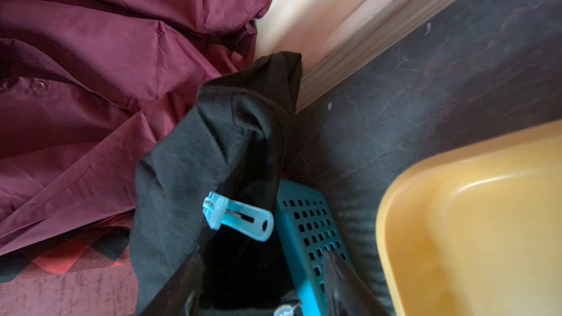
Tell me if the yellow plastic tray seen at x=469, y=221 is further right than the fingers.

Yes

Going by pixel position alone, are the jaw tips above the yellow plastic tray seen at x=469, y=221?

No

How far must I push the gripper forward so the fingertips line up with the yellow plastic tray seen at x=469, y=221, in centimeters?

4.6cm

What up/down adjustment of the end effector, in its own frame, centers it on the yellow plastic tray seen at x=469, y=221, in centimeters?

Down: 2.1cm

